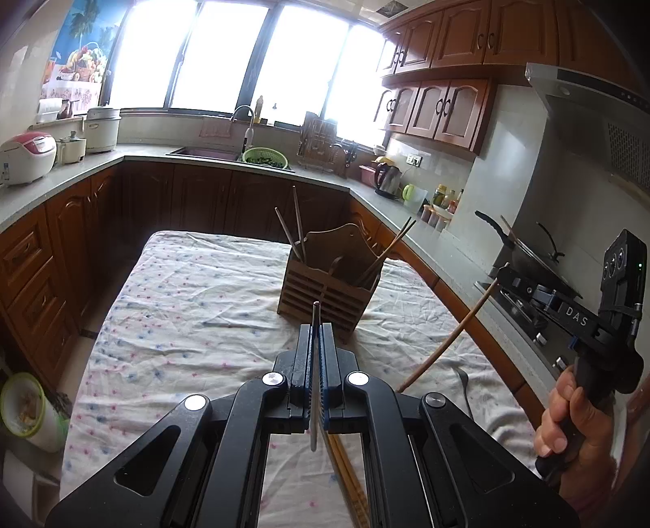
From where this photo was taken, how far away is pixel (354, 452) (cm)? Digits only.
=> 25.3
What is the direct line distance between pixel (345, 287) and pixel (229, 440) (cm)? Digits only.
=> 34.4
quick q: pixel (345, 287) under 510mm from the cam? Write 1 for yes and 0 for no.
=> 1
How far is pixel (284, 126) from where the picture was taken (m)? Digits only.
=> 1.797
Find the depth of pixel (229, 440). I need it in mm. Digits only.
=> 49
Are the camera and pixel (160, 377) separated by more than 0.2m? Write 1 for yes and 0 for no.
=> 1
